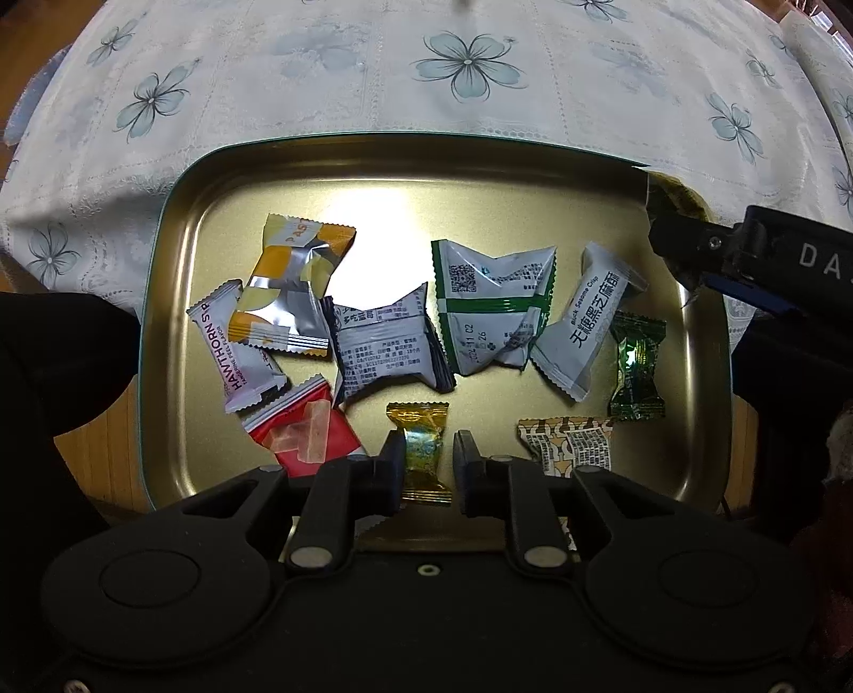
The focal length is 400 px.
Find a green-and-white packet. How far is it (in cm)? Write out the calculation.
Pixel: (493, 301)
Endpoints: (486, 365), (493, 258)
Size in pixels = √((493 − 486)² + (365 − 258)²) = 107 px
Real size ≈ 4.9 cm
Depth = focal length × real size / size in pixels = 400 × 4.9 / 107 = 18.3 cm
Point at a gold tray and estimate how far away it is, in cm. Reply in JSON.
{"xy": [493, 195], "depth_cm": 20.9}
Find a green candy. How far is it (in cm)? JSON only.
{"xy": [638, 335], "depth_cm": 19.4}
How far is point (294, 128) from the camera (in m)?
0.21
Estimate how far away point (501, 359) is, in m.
0.19
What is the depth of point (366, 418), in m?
0.19
